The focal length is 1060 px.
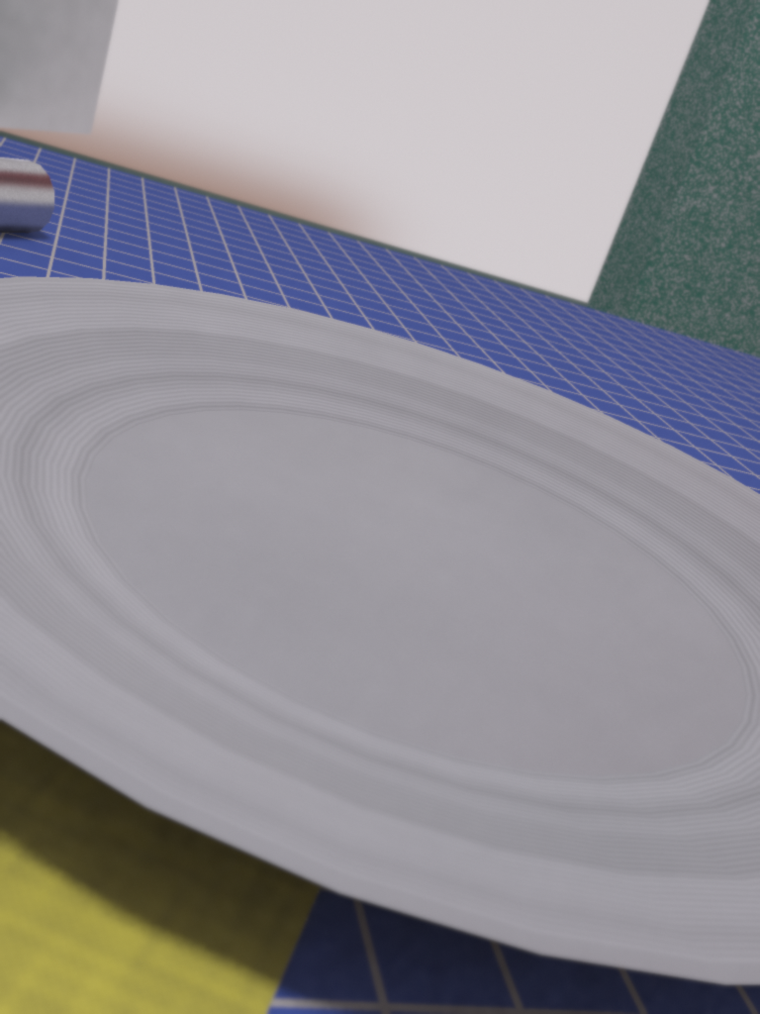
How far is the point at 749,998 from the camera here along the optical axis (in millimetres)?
151

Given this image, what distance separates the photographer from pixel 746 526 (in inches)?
12.10

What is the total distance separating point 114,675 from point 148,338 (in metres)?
0.17

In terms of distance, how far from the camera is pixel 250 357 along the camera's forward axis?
0.32 meters

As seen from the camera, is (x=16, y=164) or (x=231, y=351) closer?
(x=231, y=351)

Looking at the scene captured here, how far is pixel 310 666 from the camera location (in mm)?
185

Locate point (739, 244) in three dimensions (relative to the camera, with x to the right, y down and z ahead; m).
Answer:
(0.638, -0.466, 1.875)

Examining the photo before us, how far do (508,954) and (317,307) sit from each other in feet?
1.13

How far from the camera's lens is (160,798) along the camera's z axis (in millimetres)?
119

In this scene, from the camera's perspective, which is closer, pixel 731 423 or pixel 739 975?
pixel 739 975

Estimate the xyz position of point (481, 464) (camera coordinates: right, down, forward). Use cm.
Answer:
(3.0, -1.3, 31.6)

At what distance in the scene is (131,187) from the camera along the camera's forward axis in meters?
0.57

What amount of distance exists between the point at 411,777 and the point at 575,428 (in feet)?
0.68

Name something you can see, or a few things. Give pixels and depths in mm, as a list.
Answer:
- plate (385,620): 209 mm

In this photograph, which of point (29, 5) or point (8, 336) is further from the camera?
point (29, 5)

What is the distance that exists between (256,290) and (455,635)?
0.884ft

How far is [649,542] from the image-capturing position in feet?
0.97

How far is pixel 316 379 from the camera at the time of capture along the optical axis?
12.66 inches
